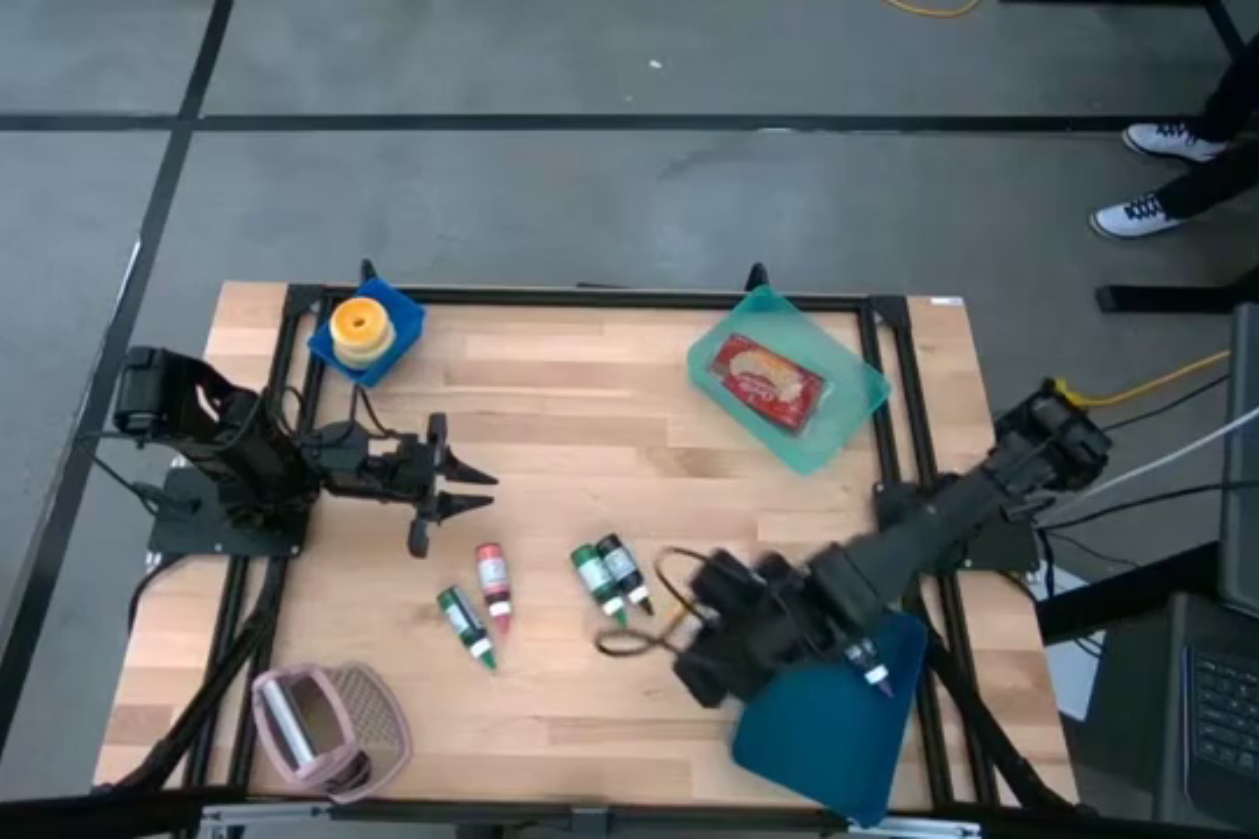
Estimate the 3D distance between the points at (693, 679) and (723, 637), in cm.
9.9
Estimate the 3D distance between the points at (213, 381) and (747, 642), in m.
0.574
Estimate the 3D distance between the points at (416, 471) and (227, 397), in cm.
22.0
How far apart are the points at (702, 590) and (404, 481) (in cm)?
37.3
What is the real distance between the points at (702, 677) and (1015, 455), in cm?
34.7
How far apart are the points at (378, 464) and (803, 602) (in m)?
0.532
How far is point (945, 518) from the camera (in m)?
0.627
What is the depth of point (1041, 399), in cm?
68.5
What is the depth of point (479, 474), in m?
0.952
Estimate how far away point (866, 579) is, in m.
0.625
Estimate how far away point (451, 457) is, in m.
0.941
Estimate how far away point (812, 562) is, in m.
0.641
